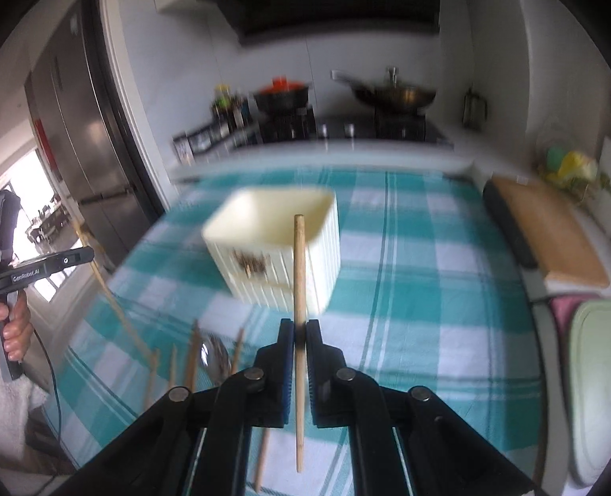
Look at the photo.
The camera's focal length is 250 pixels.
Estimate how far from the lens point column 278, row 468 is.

Approximately 18 centimetres.

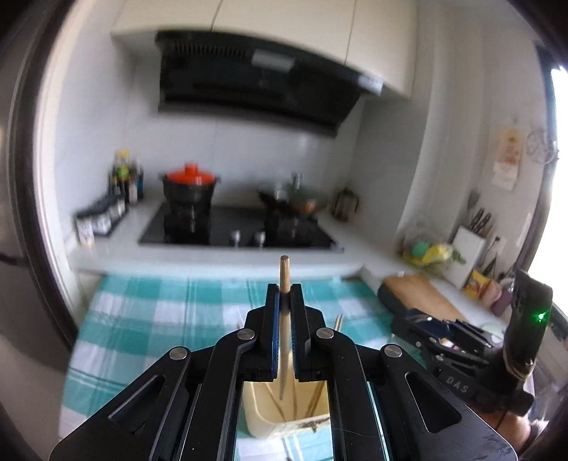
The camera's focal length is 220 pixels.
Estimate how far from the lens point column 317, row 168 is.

Approximately 120 centimetres.

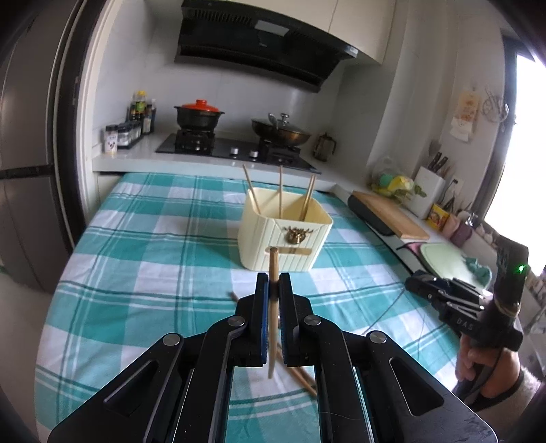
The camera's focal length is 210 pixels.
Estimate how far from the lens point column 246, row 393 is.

Approximately 21 centimetres.

